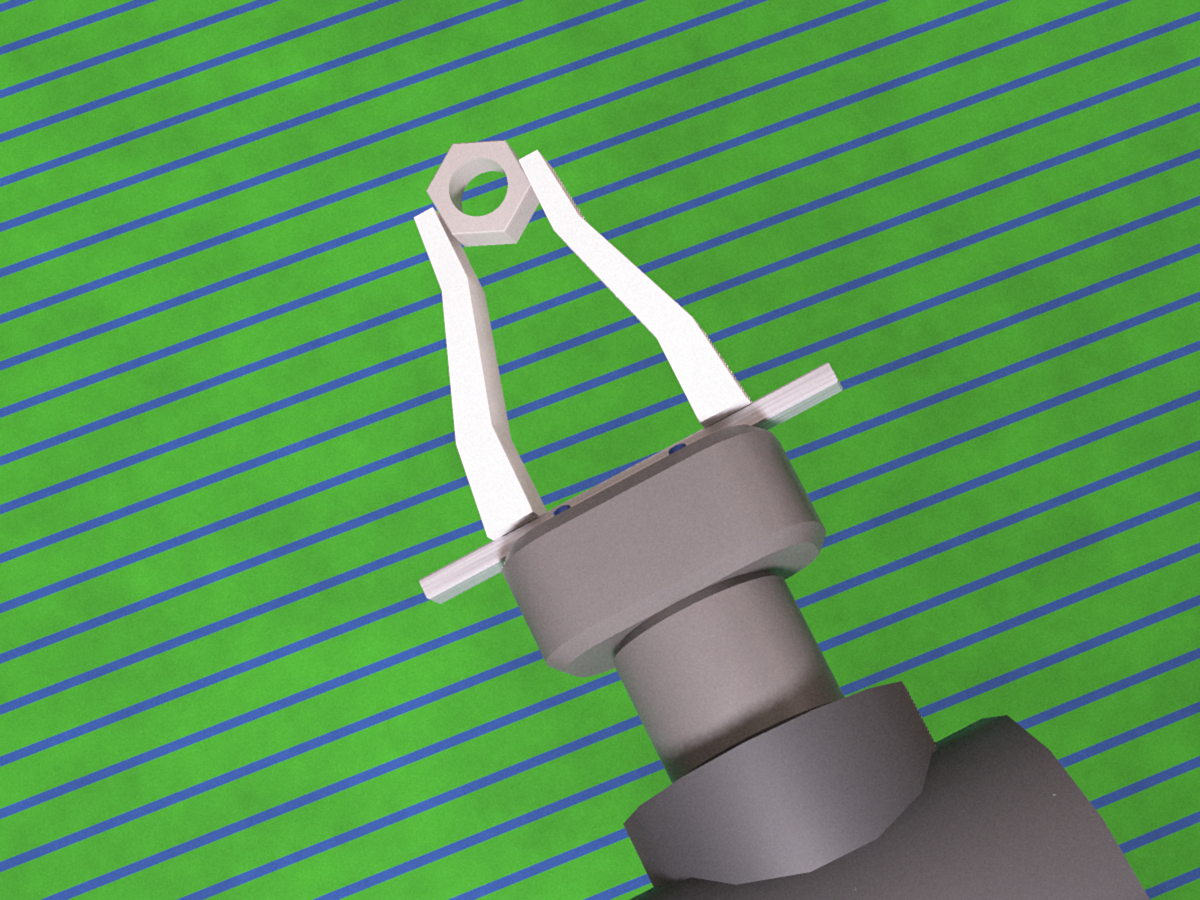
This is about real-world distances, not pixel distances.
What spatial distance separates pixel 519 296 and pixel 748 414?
1.078 meters

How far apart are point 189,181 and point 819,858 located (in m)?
1.229

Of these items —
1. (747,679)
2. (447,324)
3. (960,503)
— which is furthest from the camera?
(960,503)

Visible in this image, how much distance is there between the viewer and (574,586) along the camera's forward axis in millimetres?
690

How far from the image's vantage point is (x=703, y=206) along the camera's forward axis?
70.98 inches

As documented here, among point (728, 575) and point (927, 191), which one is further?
point (927, 191)

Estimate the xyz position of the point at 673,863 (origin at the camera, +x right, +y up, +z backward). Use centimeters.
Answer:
(1.8, -10.3, -67.0)

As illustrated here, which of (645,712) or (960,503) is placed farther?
(960,503)

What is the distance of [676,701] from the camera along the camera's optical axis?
0.683m

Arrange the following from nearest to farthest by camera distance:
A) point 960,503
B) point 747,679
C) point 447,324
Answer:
1. point 747,679
2. point 447,324
3. point 960,503

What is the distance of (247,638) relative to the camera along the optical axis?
5.570ft

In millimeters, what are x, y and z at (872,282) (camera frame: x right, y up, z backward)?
(180, 111, -1786)

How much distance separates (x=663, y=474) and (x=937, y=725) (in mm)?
1028

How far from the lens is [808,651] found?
0.690m

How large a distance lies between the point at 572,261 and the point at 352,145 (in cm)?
17.0

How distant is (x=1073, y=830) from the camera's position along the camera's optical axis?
0.644 meters

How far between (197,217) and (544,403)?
0.871ft

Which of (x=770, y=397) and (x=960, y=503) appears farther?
(x=960, y=503)

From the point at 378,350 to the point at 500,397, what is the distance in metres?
1.035

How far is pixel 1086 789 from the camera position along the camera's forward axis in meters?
1.674

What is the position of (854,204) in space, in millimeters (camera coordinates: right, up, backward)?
(170, 164, -1805)

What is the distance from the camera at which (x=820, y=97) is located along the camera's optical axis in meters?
1.831

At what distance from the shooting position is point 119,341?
1763 mm
